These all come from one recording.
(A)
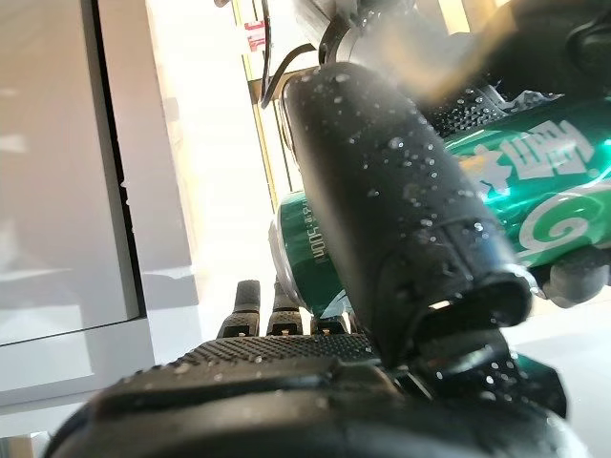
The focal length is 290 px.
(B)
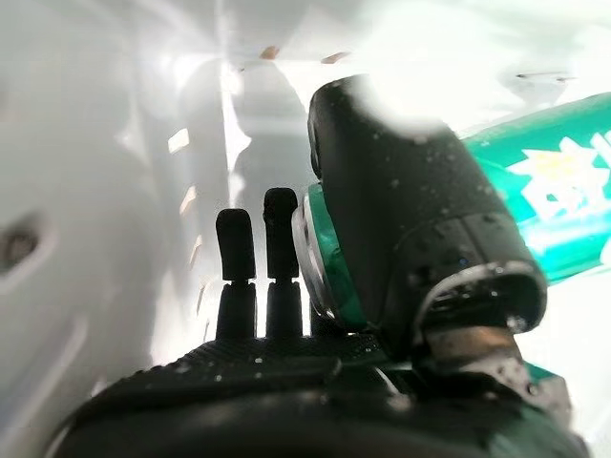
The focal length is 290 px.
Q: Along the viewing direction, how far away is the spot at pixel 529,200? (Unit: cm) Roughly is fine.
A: 8 centimetres
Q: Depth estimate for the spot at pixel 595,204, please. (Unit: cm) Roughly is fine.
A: 8 centimetres
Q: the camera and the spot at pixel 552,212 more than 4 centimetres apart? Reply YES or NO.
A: YES
